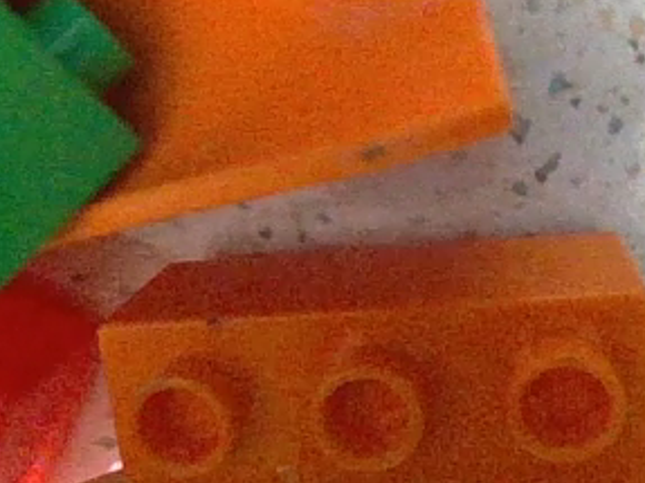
Input: Q: distance between the orange brick at pixel column 387, row 434 and the surface at column 419, row 302? Round it.
Output: 1 cm
Input: Please tell me the depth of the orange brick at pixel column 387, row 434 as seen from the camera.
1: 8 cm
2: 4 cm
Output: 1
Input: Seen from the camera, which is farther off, the surface at column 61, row 439 or the surface at column 212, row 1?
1: the surface at column 61, row 439
2: the surface at column 212, row 1
Output: 1
Input: Would you say the surface at column 86, row 304 or the surface at column 383, row 470 is farther from the camera?
1: the surface at column 86, row 304
2: the surface at column 383, row 470
Output: 1
Input: Judge whether the surface at column 268, row 266 lies more than 5 cm away from the camera.
1: Yes
2: No
Output: 1
Input: What distance is the surface at column 86, row 358 from the camera at?
1: 6 cm
2: 3 cm
3: 10 cm
Output: 3
Input: How far from the camera would you say the surface at column 419, row 302 is?
1: 2 cm
2: 8 cm
3: 16 cm
4: 4 cm
Output: 2
